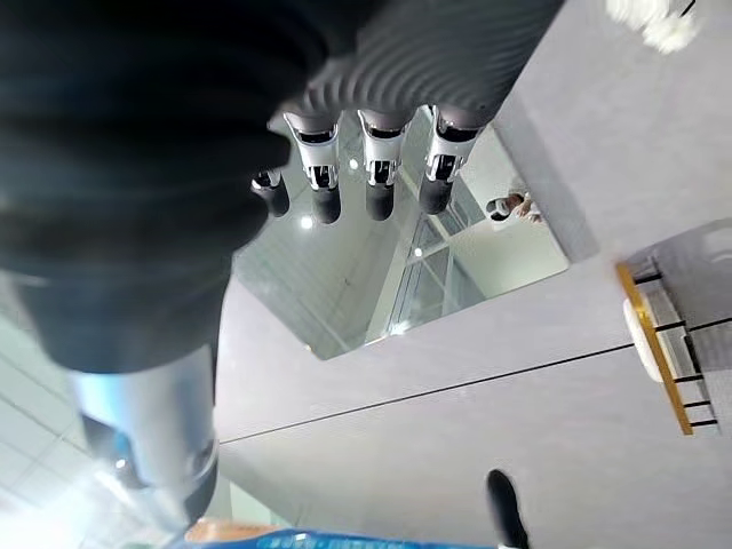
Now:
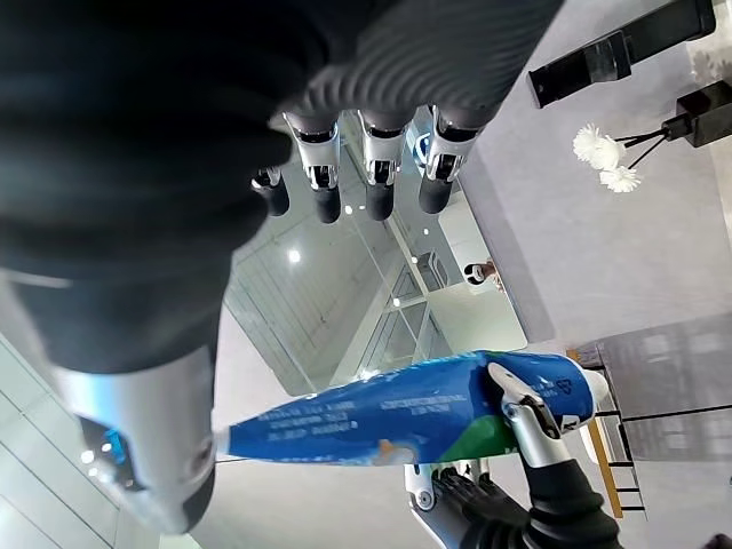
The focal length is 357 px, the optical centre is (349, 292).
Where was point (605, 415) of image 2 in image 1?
[667, 329]
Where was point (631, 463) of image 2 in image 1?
[700, 376]
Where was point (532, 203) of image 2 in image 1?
[557, 96]
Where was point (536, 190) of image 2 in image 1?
[561, 79]
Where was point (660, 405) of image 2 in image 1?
[728, 308]
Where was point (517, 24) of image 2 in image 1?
on the gripper
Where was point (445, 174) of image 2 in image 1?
on the gripper
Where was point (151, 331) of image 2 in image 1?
on the gripper
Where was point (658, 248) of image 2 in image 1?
[717, 124]
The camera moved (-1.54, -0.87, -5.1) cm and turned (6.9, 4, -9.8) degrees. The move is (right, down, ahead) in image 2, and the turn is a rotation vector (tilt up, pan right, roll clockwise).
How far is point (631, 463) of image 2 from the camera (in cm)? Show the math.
In image 1: (700, 376)
Lens distortion: small
Without the rotation = (700, 376) rotated by (-6.9, -4, 9.8) degrees = (646, 472)
Disparity in x = 646 - 631 = 15 px
Pixels from centre = 646 - 349 = 297 px
Depth = (focal length * move right - pixels from centre * move ahead) / disparity = (357 * (-1.54) - 297 * (-5.1)) / 15 = (-549.78 - (-1514.7)) / 15 = 964.92 / 15 = 64.3 cm
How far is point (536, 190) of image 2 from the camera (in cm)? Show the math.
In image 1: (561, 79)
Lens distortion: small
Without the rotation = (561, 79) rotated by (-6.9, -4, 9.8) degrees = (545, 173)
Disparity in y = 173 - 190 = -17 px
Pixels from centre = 173 - 292 = -119 px
Depth = (focal length * move down - pixels from centre * move ahead) / disparity = (357 * (-0.87) - (-119) * (-5.1)) / (-17) = (-310.59 - 606.9) / (-17) = -917.49 / (-17) = 54.0 cm
